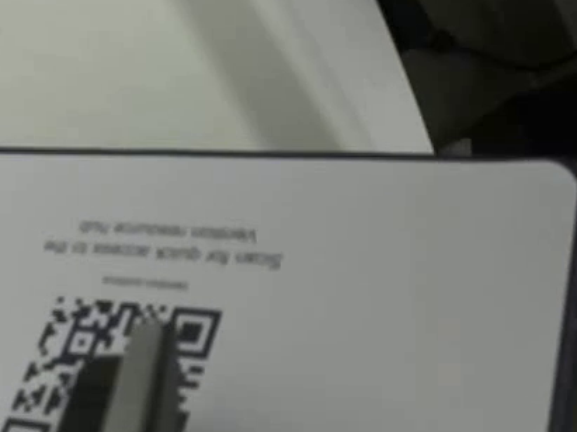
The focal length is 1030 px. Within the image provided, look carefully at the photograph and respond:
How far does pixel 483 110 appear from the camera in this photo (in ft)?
5.32

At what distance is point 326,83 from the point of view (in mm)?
303

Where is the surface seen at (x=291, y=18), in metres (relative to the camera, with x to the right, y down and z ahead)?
(0.001, -0.057, 0.300)

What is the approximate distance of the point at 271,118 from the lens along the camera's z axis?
0.31 metres

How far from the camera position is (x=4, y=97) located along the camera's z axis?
261 mm

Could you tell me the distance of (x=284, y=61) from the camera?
0.30 metres

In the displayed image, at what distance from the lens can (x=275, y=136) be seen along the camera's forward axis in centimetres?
31.3

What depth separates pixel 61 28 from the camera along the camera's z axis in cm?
27.7

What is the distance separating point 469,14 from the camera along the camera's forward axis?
1.66m

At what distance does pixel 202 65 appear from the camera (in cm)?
30.6
